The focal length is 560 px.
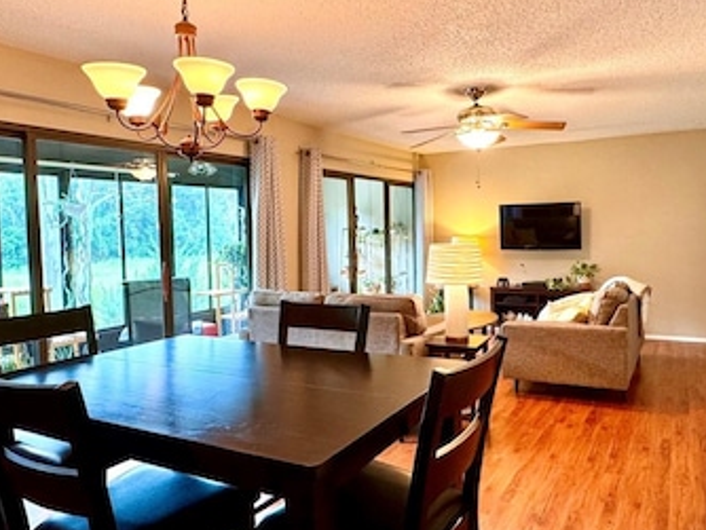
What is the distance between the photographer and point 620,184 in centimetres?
648

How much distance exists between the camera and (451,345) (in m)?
3.72

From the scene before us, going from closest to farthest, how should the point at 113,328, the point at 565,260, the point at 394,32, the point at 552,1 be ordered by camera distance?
the point at 552,1 → the point at 394,32 → the point at 113,328 → the point at 565,260

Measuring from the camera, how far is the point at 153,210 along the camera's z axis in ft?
13.7

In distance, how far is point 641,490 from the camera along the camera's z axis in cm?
278

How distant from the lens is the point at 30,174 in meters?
3.37

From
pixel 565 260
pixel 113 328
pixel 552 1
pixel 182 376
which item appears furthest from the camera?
pixel 565 260

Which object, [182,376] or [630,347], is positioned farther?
[630,347]

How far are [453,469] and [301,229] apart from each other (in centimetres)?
419

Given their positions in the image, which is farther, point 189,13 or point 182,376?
point 189,13

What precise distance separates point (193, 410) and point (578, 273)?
19.7 ft

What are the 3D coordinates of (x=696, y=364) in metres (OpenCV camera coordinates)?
(3.38, 0.96, 5.21)

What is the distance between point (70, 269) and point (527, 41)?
10.3ft

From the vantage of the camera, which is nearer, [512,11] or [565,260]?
[512,11]

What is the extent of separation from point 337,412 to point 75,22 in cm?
250

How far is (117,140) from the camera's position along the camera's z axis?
3.85 meters

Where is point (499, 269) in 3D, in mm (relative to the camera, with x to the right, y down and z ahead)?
(2008, 46, 7336)

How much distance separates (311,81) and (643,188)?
4478mm

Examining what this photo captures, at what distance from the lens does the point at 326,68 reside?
3643 millimetres

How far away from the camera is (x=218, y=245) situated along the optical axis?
478cm

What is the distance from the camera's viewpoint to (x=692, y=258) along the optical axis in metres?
6.14

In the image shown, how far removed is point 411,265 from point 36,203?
5007mm

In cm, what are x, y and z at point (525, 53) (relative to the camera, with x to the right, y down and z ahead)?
(107, -130, 330)
